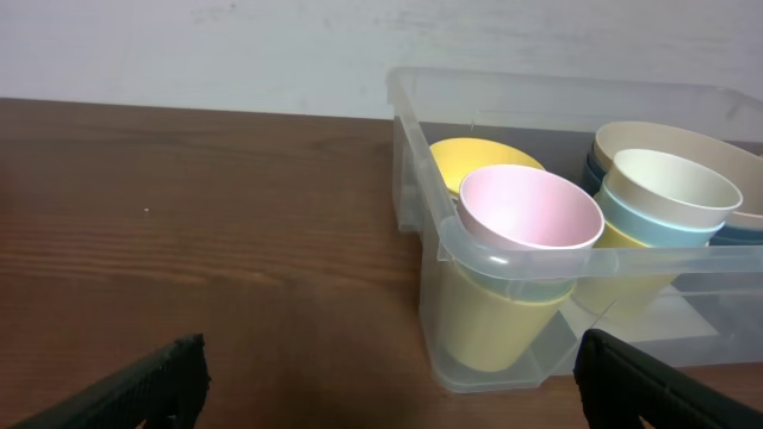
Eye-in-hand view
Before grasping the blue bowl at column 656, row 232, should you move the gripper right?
yep

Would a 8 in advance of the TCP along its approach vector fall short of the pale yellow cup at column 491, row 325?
nope

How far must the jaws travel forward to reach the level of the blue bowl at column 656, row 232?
About 5.8 in.

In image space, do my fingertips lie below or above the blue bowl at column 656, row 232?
The fingertips appear below the blue bowl at column 656, row 232 in the image.

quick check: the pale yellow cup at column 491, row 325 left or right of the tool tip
Going by the photo, right.

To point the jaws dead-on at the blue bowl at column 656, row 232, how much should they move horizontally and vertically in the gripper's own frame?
In gripper coordinates, pointing the fingers straight at the blue bowl at column 656, row 232 calls for a shift of 6.9 in to the right and 1.8 in down.

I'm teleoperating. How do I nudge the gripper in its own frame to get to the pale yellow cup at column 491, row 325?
Go 2.4 in to the right, 3.1 in down and 3.8 in forward.

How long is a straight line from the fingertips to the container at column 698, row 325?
Roughly 10.1 in.

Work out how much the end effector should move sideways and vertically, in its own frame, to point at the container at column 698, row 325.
To line the gripper up with the container at column 698, row 325 in its own frame, it should move 8.0 in to the right and 4.0 in down.

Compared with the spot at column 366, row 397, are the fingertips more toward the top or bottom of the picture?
The fingertips are nearer the top of the picture than the spot at column 366, row 397.

